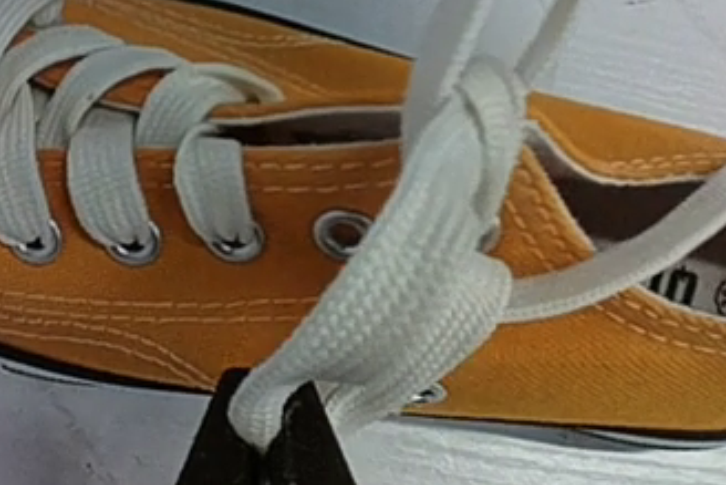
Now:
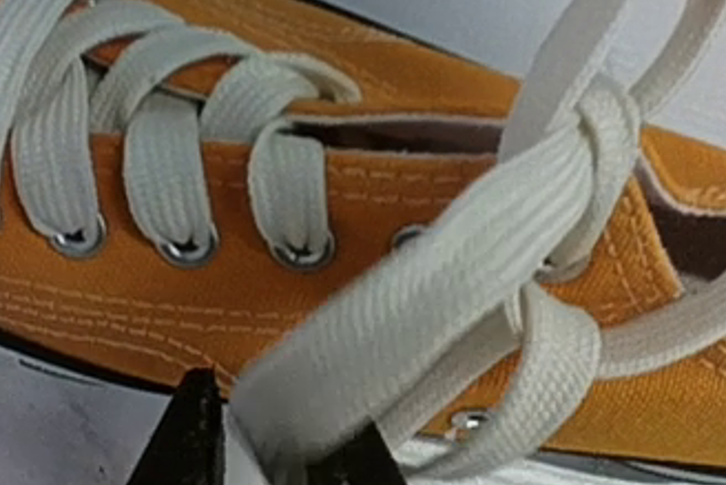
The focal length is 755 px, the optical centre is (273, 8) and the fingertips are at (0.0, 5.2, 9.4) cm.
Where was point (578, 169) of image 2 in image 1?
[467, 145]
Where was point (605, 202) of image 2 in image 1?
[498, 175]
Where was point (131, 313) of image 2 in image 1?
[91, 311]
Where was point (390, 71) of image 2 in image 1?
[318, 72]
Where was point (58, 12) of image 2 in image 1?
[5, 42]
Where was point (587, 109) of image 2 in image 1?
[468, 87]
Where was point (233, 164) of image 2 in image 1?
[165, 168]
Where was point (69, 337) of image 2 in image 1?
[39, 338]
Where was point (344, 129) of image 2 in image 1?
[266, 128]
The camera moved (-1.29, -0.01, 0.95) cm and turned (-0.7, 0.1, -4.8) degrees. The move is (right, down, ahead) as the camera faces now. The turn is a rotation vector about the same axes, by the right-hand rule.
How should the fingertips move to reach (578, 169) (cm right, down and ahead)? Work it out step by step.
Match in image 1: (467, 145)
Lens distortion: too large to triangulate
Estimated depth: about 7.6 cm
Right of the camera: about 3.3 cm
Down from the camera: about 1.7 cm
Offset = (right, down, depth) - fingertips = (3.3, 1.7, 7.6) - (0.0, 5.2, 9.4) = (3.3, -3.5, -1.8) cm
Between the fingers? no
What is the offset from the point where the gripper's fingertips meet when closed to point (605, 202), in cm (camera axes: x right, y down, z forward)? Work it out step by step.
Match in image 1: (498, 175)
Lens distortion: too large to triangulate
Estimated depth: about 8.1 cm
Right of the camera: about 3.9 cm
Down from the camera: about 2.3 cm
Offset = (right, down, depth) - fingertips = (3.9, 2.3, 8.1) - (0.0, 5.2, 9.4) = (3.9, -2.9, -1.3) cm
Between the fingers? no
